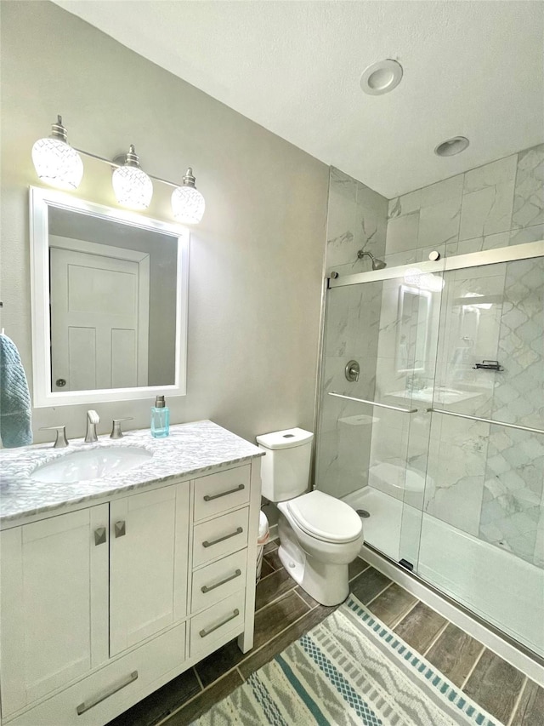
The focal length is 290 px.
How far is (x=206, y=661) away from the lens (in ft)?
3.97

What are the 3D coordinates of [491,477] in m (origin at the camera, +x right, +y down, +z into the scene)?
(1.46, 0.76, 1.92)

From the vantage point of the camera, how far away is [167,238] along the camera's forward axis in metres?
1.40

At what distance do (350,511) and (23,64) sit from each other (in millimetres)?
2401

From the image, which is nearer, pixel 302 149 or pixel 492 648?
pixel 492 648

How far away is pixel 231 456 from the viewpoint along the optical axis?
1.10m

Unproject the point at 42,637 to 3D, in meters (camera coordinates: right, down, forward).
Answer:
(-0.63, 0.75, 0.79)

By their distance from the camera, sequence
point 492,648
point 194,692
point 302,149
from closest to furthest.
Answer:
point 194,692 < point 492,648 < point 302,149

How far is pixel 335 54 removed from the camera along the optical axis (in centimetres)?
123

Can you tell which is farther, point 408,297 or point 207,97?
point 408,297

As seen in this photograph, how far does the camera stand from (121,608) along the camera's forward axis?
2.97 ft

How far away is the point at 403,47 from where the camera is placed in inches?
46.6

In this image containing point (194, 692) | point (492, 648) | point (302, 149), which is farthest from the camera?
point (302, 149)

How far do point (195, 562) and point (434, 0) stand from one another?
2177 mm

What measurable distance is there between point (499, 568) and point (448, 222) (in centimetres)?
227

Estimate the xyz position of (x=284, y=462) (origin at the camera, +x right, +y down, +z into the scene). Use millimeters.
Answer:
(73, 592, 1716)

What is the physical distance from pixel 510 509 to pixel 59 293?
2760 mm

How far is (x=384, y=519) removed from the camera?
6.88 ft

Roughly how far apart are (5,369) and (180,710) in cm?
133

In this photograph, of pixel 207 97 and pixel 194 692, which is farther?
pixel 207 97

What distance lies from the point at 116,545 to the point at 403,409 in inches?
69.5

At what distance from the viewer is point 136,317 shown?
1.37 m

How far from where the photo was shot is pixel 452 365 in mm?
2051
